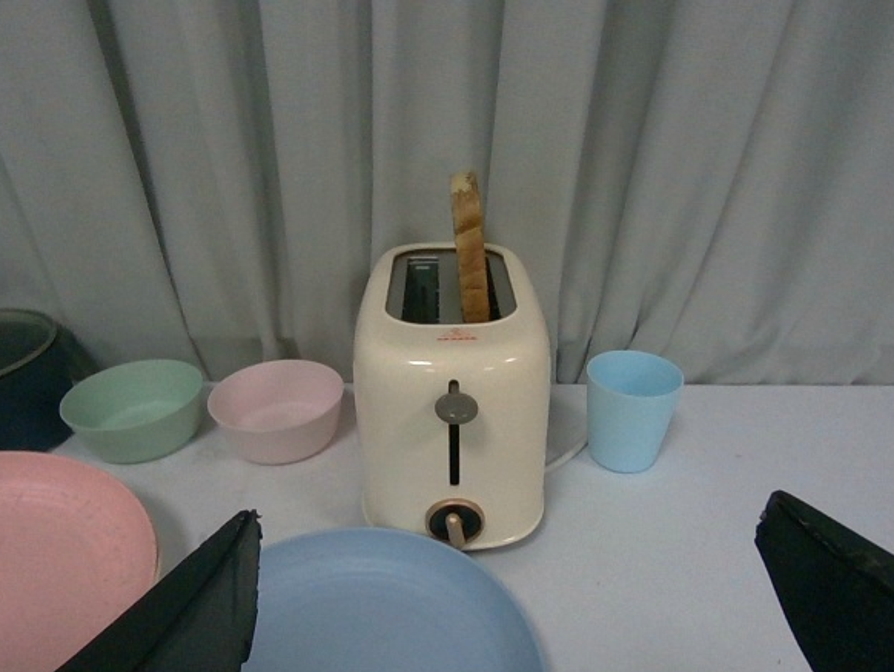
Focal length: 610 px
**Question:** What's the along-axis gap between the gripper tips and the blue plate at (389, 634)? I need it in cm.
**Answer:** About 16.7 centimeters

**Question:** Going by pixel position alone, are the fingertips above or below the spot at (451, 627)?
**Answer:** Above

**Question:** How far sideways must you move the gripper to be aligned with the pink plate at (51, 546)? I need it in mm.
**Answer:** Left by 285 millimeters

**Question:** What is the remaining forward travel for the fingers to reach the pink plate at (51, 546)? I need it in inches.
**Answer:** About 9.4 inches

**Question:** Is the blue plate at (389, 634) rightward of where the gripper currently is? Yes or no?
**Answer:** No

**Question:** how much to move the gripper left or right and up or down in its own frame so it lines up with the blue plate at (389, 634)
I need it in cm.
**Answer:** Left by 3.7 centimeters, down by 25.2 centimeters

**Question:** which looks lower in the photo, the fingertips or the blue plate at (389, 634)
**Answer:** The blue plate at (389, 634)

